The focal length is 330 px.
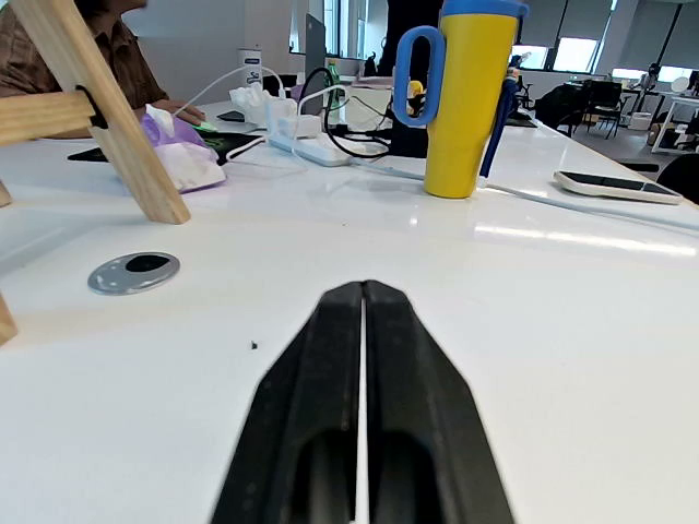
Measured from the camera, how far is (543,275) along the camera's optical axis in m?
0.278

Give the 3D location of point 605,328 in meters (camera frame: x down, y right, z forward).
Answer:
(0.033, 0.168, 0.222)

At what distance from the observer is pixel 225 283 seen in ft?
0.815

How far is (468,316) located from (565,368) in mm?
62

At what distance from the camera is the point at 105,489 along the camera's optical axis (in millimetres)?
125

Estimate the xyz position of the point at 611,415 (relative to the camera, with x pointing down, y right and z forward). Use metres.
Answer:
(0.068, 0.127, 0.164)

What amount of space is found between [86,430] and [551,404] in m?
0.218

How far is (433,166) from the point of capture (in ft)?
1.438

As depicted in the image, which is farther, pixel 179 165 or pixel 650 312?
pixel 179 165

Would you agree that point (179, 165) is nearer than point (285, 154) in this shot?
Yes

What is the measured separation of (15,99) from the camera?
199mm

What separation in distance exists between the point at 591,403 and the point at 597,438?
2.1 centimetres

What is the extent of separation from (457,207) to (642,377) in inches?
10.72

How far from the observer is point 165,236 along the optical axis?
30.8 centimetres

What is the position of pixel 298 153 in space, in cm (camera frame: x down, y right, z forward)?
(-22.6, -10.0, 59.9)

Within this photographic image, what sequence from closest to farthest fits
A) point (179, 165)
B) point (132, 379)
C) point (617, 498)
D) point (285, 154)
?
point (617, 498), point (132, 379), point (179, 165), point (285, 154)

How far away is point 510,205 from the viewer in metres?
0.427

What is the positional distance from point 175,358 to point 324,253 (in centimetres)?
14.9

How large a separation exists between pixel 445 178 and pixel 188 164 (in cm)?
32.7

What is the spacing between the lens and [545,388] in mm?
177

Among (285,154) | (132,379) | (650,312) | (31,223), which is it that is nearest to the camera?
(132,379)

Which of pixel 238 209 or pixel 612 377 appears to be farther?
pixel 238 209

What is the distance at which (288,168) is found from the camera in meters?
0.541
